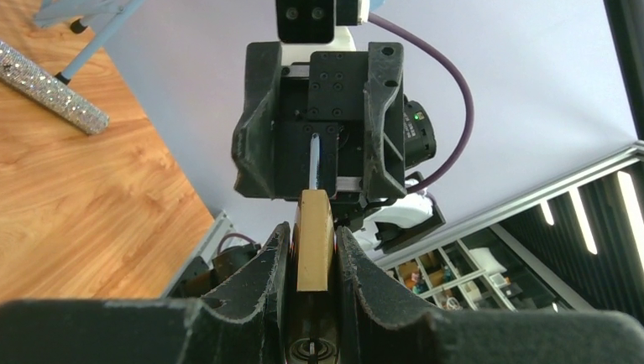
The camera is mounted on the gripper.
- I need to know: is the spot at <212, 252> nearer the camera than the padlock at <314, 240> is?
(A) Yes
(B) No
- (B)
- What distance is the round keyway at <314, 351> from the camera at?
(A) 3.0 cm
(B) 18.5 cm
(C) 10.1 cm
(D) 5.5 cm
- (C)
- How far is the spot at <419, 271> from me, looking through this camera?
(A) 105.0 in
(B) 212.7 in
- (B)
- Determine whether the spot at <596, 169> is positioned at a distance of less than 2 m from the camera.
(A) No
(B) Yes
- (B)
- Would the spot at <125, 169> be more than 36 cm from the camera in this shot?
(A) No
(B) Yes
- (B)
